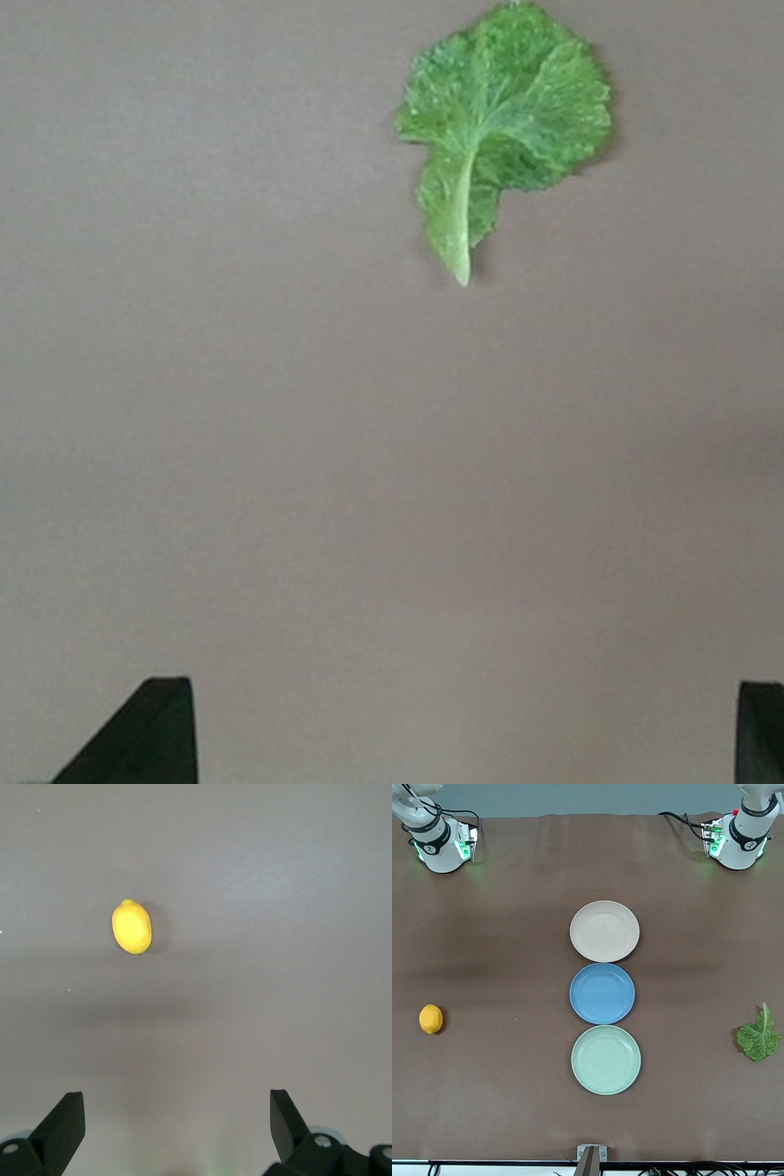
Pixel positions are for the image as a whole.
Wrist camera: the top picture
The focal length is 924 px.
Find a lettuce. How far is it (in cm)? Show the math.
Pixel: (507, 101)
Endpoints: (416, 197), (575, 35)
Size in pixels = √((575 - 416)² + (197 - 35)²) = 227 px
Physical size ≈ 14.0 cm
Distance from the camera = focal length × physical size / size in pixels = 924 × 14.0 / 227 = 57.0 cm
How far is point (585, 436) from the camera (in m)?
0.62
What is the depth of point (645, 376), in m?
0.61
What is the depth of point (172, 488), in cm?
64.2
